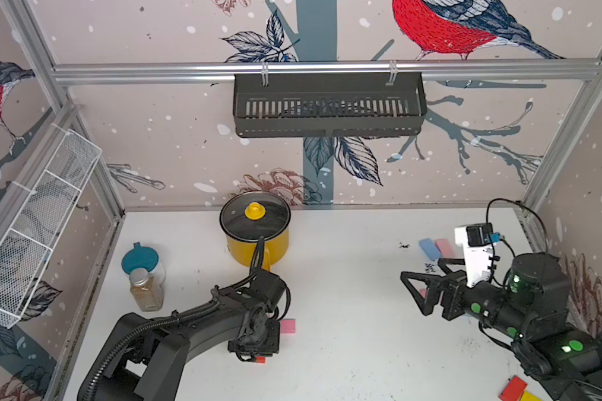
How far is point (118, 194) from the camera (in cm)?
124.1
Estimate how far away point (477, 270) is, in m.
0.64
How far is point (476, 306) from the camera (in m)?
0.63
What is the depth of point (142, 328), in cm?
51.4
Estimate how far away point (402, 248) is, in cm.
114.5
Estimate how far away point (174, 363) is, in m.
0.49
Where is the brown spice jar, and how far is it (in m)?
(145, 288), 0.962 m
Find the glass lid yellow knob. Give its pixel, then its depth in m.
(250, 216), 1.035 m
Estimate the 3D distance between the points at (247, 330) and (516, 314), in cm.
40.1
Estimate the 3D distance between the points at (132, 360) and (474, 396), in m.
0.69
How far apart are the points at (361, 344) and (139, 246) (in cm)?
58.0
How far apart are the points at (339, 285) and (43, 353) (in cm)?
68.2
